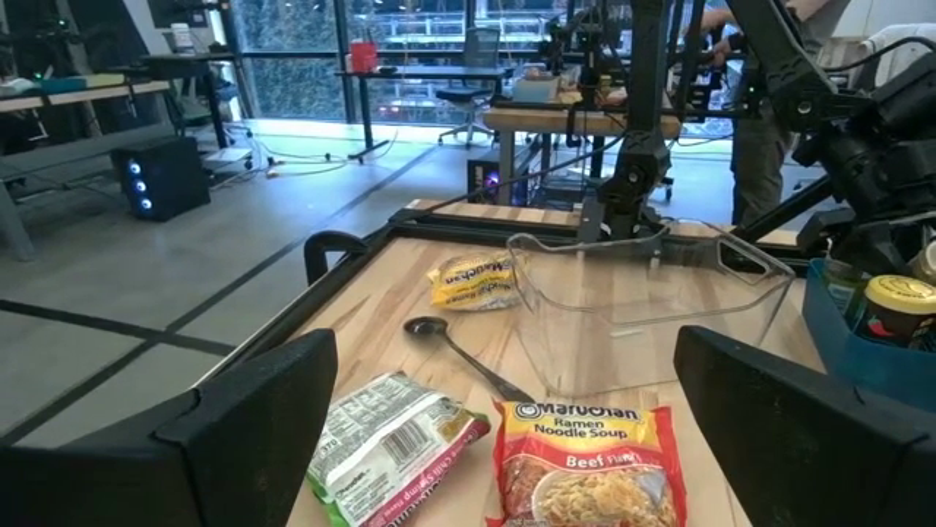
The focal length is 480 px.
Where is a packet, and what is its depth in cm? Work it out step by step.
Position in the image: (587, 460)
Opposite edges: (496, 464), (679, 464)
Span in pixels = 679 − 496 = 183 px
Physical span ≈ 13.7 cm
Distance from the camera = focal length × physical span ÷ span in pixels = 480 × 13.7 ÷ 183 = 35.9 cm
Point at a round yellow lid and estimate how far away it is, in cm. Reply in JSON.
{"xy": [898, 293], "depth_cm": 40.3}
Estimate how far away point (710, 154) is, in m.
4.185
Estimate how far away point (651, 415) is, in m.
0.380
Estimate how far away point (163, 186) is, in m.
3.235
